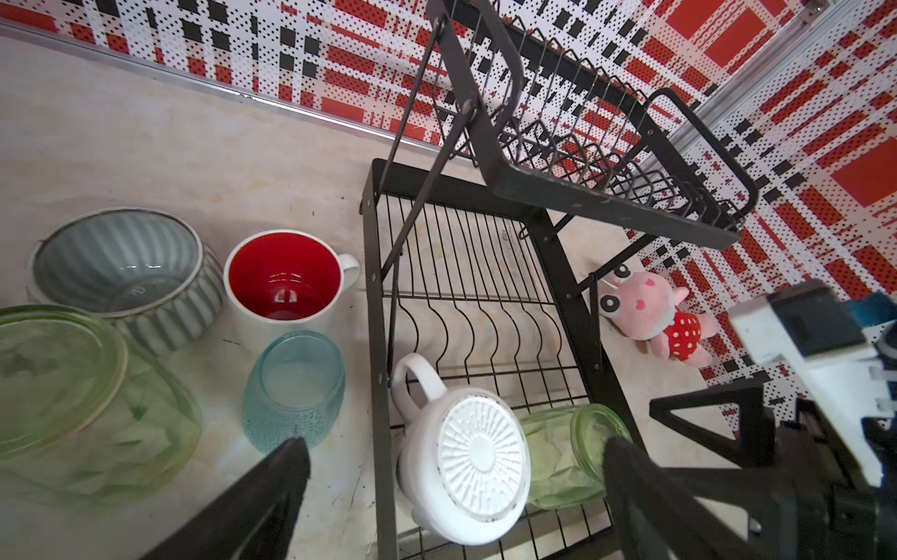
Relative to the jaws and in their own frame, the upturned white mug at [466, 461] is 0 inches right, 4 inches down and 3 inches forward.
